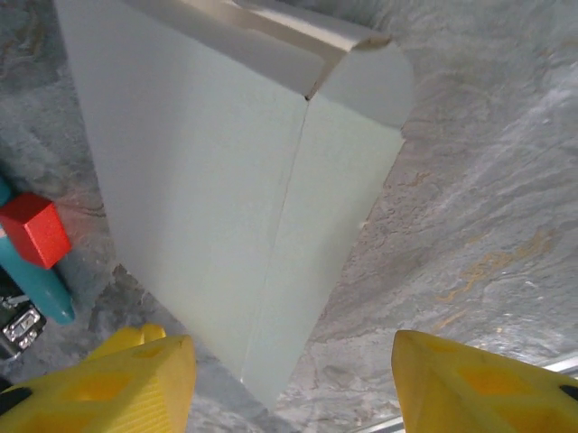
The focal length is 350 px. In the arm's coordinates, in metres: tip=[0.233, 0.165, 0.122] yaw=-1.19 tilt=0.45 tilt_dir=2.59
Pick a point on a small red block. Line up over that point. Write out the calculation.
Small red block: pixel (31, 221)
Spot straight below the gripper: (373, 149)
Error right in the picture ≈ -0.256 m
Error up in the picture ≈ -0.094 m
Picture right, in the arm's axes = (cos(yaw), sin(yaw)) = (cos(-1.19), sin(-1.19)) = (0.372, -0.928)
Picture up, in the arm's axes = (-sin(yaw), cos(yaw)) = (0.928, 0.372)
Move = error right * picture right + error up * picture up = -0.256 * (0.372, -0.928) + (-0.094) * (0.928, 0.372) = (-0.182, 0.203) m
New position = tip + move = (0.233, 0.165) + (-0.182, 0.203) = (0.051, 0.368) m
Length of the move = sqrt((-0.182)^2 + 0.203^2) = 0.273 m
Lined up before moving (within 0.02 m)? 0.273 >= 0.02, so no
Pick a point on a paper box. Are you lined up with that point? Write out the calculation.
Paper box: pixel (244, 126)
Spot straight below the gripper: (373, 149)
Error right in the picture ≈ -0.036 m
Error up in the picture ≈ 0.034 m
Picture right, in the arm's axes = (cos(yaw), sin(yaw)) = (cos(-1.19), sin(-1.19)) = (0.372, -0.928)
Picture up, in the arm's axes = (-sin(yaw), cos(yaw)) = (0.928, 0.372)
Move = error right * picture right + error up * picture up = -0.036 * (0.372, -0.928) + 0.034 * (0.928, 0.372) = (0.018, 0.046) m
New position = tip + move = (0.233, 0.165) + (0.018, 0.046) = (0.251, 0.211) m
Length of the move = sqrt(0.018^2 + 0.046^2) = 0.049 m
Lined up (within 0.02 m)? 0.049 >= 0.02, so no
